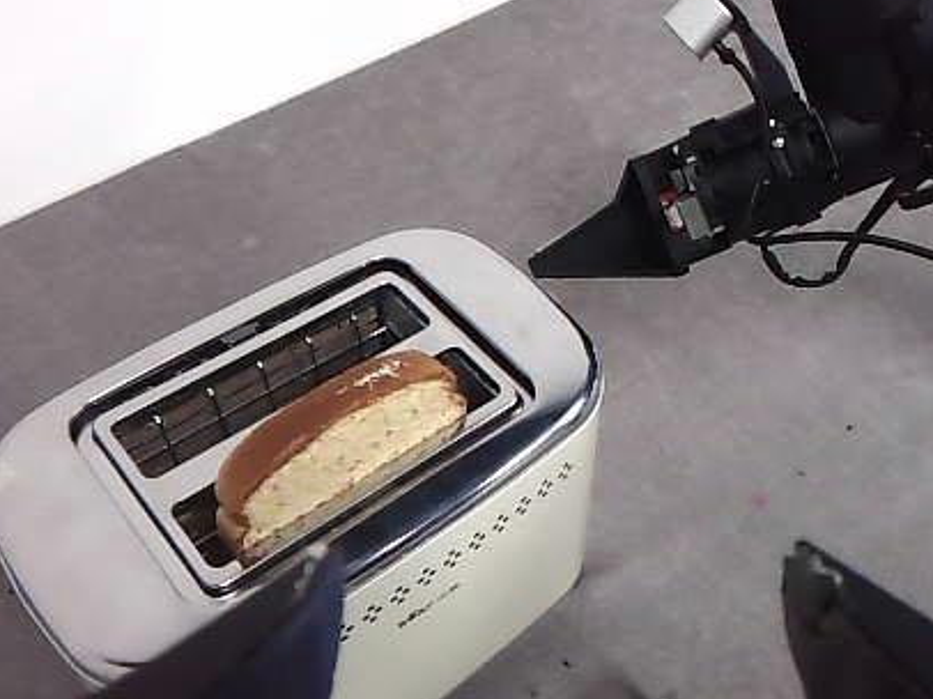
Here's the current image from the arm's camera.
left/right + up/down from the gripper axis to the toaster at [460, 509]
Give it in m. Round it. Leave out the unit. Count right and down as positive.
(-0.04, 0.13)
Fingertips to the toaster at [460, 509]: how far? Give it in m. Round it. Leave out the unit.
0.30
